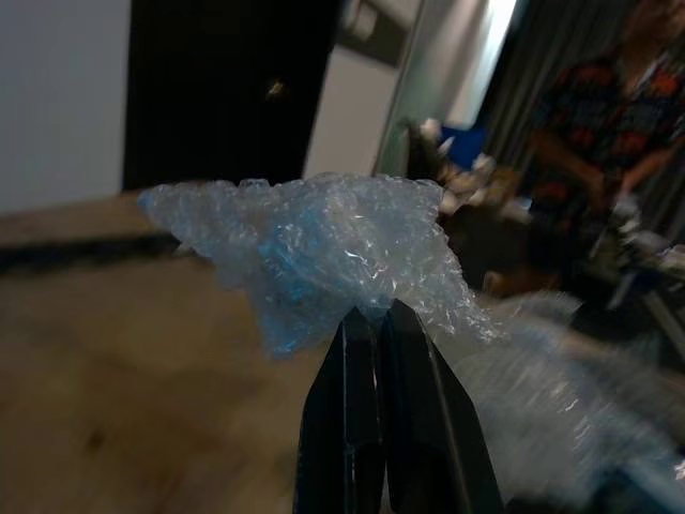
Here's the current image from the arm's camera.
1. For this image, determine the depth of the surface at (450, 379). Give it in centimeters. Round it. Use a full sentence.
The range from the camera to the surface at (450, 379) is 8 centimeters.
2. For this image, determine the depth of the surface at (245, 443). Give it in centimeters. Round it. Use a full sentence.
The range from the camera to the surface at (245, 443) is 30 centimeters.
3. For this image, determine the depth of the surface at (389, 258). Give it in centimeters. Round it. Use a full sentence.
The range from the camera to the surface at (389, 258) is 12 centimeters.
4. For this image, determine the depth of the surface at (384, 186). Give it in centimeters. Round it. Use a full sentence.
The range from the camera to the surface at (384, 186) is 14 centimeters.
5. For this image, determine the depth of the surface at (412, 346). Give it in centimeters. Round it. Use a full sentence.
The range from the camera to the surface at (412, 346) is 8 centimeters.
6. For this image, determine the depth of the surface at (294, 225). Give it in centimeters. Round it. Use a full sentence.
The range from the camera to the surface at (294, 225) is 12 centimeters.
